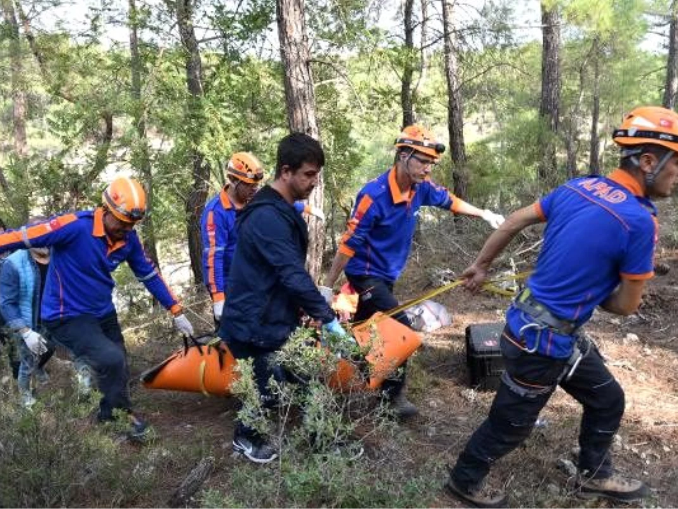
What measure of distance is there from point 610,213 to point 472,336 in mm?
2403

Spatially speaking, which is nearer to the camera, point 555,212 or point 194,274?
point 555,212

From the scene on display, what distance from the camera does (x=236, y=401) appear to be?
4.63 metres

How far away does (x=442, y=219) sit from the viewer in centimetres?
1155

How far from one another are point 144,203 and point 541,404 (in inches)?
115

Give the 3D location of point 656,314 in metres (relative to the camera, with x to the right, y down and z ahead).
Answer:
(3.28, 0.62, 5.92)

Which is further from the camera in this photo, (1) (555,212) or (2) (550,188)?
(2) (550,188)

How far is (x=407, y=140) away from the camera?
4046mm

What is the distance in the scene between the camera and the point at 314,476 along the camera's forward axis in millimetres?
2542

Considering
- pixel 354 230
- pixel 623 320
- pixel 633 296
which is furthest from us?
pixel 623 320

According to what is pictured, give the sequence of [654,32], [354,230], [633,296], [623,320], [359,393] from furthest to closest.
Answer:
[654,32]
[623,320]
[354,230]
[359,393]
[633,296]

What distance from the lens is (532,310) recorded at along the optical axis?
286cm

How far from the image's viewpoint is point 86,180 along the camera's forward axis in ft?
28.2

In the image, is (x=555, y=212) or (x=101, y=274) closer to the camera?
(x=555, y=212)

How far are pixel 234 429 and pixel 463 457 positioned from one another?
1714 mm

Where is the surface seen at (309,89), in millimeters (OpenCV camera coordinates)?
(-307, -1736, 6105)

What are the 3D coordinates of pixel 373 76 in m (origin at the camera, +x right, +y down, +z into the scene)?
(0.51, -2.62, 8.51)

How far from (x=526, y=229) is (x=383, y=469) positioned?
6.53 meters

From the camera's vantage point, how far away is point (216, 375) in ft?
13.9

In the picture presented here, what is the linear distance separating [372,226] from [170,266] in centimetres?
1818

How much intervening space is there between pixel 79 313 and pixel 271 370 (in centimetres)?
165

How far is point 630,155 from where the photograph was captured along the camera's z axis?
269cm

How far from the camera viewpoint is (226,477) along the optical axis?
11.6 ft
